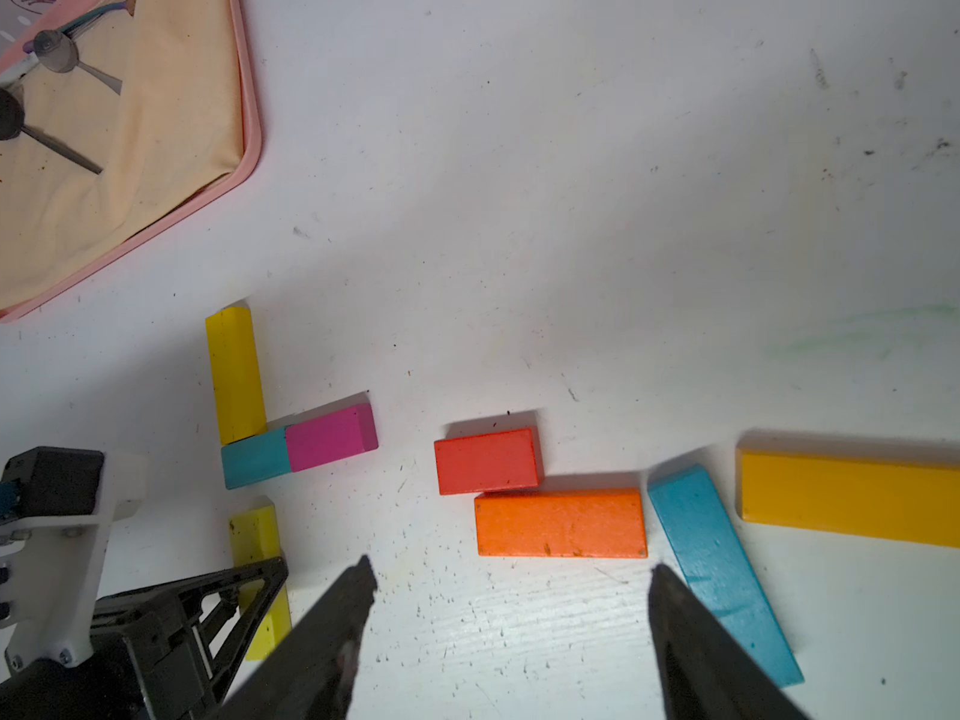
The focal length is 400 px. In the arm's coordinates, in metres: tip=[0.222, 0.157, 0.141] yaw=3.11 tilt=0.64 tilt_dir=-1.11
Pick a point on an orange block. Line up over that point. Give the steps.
Orange block: pixel (561, 522)
Spot straight below the gripper: (582, 480)
Error right in the image ≈ -0.009 m
Error up in the image ≈ -0.018 m
Image right, in the arm's axes = (cos(yaw), sin(yaw)) = (cos(3.11), sin(3.11)) = (-1.000, 0.032)
Image up, in the arm's axes = (-sin(yaw), cos(yaw)) = (-0.032, -1.000)
Move = error right × image right + error up × image up = -0.009 × (-1.000, 0.032) + (-0.018) × (-0.032, -1.000) = (0.010, 0.018) m
Target = tip + move = (0.222, 0.157) + (0.010, 0.018) = (0.232, 0.175) m
Distance to move = √(0.010² + 0.018²) = 0.021 m
Lined up before the move (within 0.02 m)? 0.021 ≥ 0.02, so no
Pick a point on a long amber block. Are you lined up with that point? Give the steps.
Long amber block: pixel (871, 501)
Spot straight below the gripper: (582, 480)
Error right in the image ≈ 0.122 m
Error up in the image ≈ 0.003 m
Image right, in the arm's axes = (cos(yaw), sin(yaw)) = (cos(3.11), sin(3.11)) = (-1.000, 0.032)
Image up, in the arm's axes = (-sin(yaw), cos(yaw)) = (-0.032, -1.000)
Move = error right × image right + error up × image up = 0.122 × (-1.000, 0.032) + 0.003 × (-0.032, -1.000) = (-0.122, 0.001) m
Target = tip + move = (0.222, 0.157) + (-0.122, 0.001) = (0.100, 0.158) m
Distance to move = √((-0.122)² + 0.001²) = 0.122 m
Lined up (within 0.02 m)? 0.122 ≥ 0.02, so no
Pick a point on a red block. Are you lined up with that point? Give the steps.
Red block: pixel (486, 461)
Spot straight below the gripper: (582, 480)
Error right in the image ≈ -0.050 m
Error up in the image ≈ 0.009 m
Image right, in the arm's axes = (cos(yaw), sin(yaw)) = (cos(3.11), sin(3.11)) = (-1.000, 0.032)
Image up, in the arm's axes = (-sin(yaw), cos(yaw)) = (-0.032, -1.000)
Move = error right × image right + error up × image up = -0.050 × (-1.000, 0.032) + 0.009 × (-0.032, -1.000) = (0.050, -0.011) m
Target = tip + move = (0.222, 0.157) + (0.050, -0.011) = (0.272, 0.146) m
Distance to move = √(0.050² + (-0.011)²) = 0.051 m
Lined up (within 0.02 m)? 0.051 ≥ 0.02, so no
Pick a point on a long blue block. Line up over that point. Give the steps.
Long blue block: pixel (723, 567)
Spot straight below the gripper: (582, 480)
Error right in the image ≈ 0.066 m
Error up in the image ≈ -0.030 m
Image right, in the arm's axes = (cos(yaw), sin(yaw)) = (cos(3.11), sin(3.11)) = (-1.000, 0.032)
Image up, in the arm's axes = (-sin(yaw), cos(yaw)) = (-0.032, -1.000)
Move = error right × image right + error up × image up = 0.066 × (-1.000, 0.032) + (-0.030) × (-0.032, -1.000) = (-0.065, 0.032) m
Target = tip + move = (0.222, 0.157) + (-0.065, 0.032) = (0.157, 0.189) m
Distance to move = √((-0.065)² + 0.032²) = 0.072 m
Lined up before the move (within 0.02 m)? 0.072 ≥ 0.02, so no
